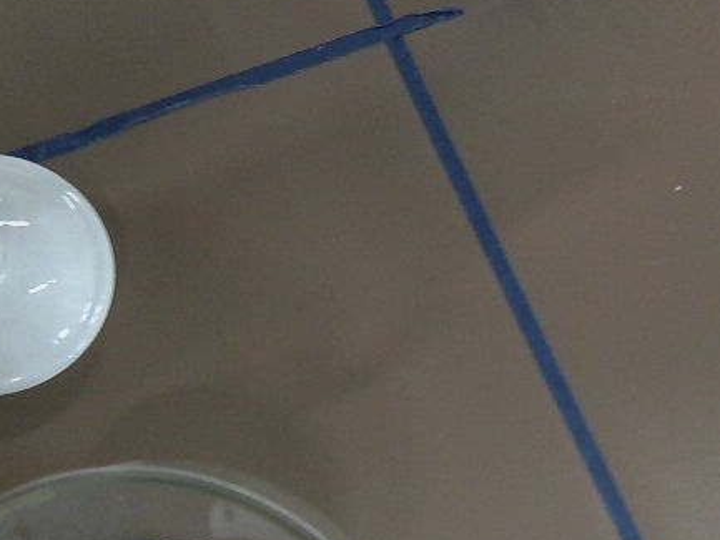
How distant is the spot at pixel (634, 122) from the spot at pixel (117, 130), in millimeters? about 249 mm
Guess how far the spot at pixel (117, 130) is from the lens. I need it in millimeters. about 370 mm
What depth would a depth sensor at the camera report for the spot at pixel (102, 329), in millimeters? about 351 mm
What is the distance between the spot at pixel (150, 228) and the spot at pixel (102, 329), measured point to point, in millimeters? about 51 mm
